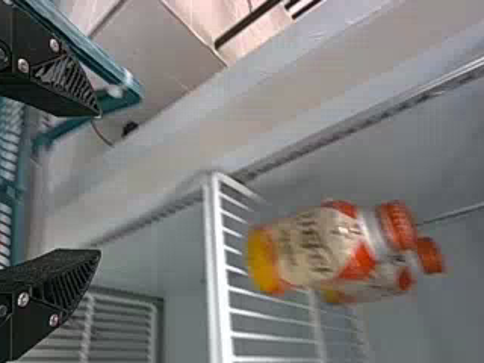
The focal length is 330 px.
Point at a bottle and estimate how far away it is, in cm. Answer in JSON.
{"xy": [319, 248], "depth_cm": 24.8}
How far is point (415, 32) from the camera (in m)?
0.204
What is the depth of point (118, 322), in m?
0.698
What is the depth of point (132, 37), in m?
1.042
